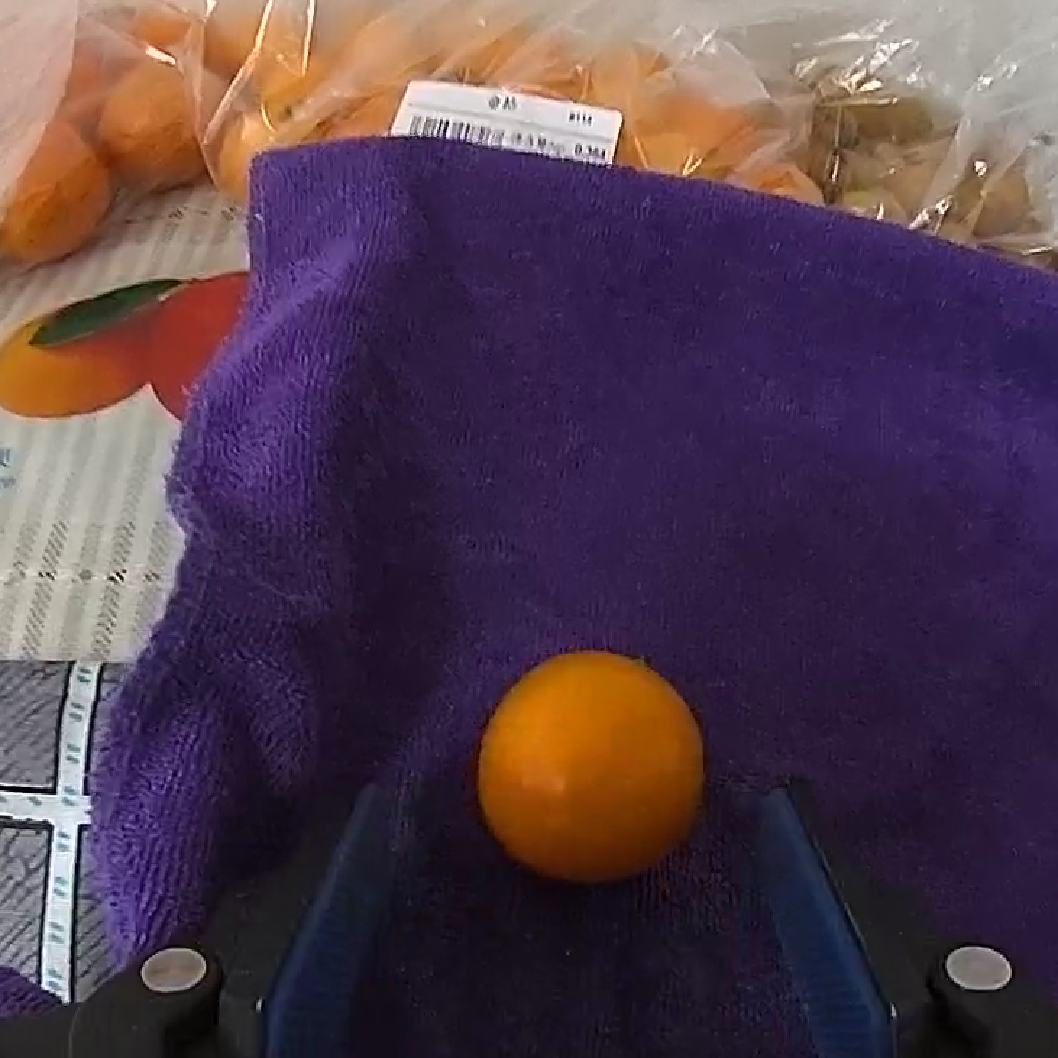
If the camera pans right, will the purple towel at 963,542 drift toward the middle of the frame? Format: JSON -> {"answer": "yes"}
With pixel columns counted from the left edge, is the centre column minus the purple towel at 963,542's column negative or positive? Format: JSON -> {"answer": "negative"}
